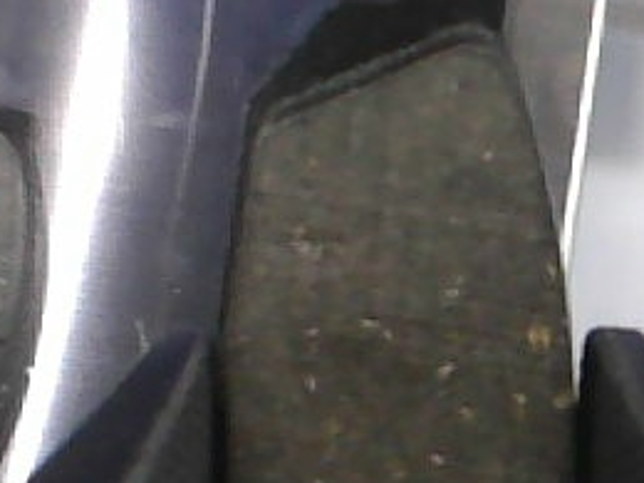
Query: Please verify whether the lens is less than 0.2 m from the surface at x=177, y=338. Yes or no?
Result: Yes.
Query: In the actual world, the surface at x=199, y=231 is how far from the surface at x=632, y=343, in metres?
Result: Roughly 0.199 m.
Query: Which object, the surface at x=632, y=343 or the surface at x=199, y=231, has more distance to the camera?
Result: The surface at x=199, y=231.
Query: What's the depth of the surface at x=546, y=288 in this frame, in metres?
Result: Roughly 0.120 m.
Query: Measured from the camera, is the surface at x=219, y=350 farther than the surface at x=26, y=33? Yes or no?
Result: No.
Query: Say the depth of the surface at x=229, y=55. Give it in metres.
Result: Roughly 0.317 m.
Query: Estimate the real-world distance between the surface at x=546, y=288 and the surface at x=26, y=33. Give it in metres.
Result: Roughly 0.232 m.
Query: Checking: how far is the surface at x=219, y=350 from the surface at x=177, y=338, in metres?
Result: Roughly 0.005 m.
